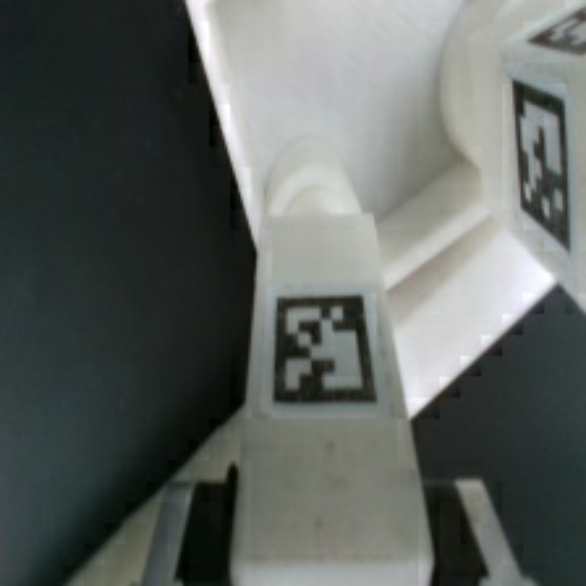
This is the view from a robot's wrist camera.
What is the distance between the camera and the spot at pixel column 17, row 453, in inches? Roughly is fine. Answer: about 7 inches
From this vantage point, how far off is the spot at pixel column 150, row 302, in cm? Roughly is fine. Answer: about 16 centimetres
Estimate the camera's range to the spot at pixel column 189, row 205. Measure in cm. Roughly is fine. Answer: about 16 centimetres
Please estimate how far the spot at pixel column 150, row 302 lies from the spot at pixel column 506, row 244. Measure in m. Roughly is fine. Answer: about 0.13 metres
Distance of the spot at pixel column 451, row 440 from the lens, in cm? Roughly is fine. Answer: about 19 centimetres
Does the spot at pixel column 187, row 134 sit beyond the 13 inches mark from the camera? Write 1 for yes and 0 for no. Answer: 0
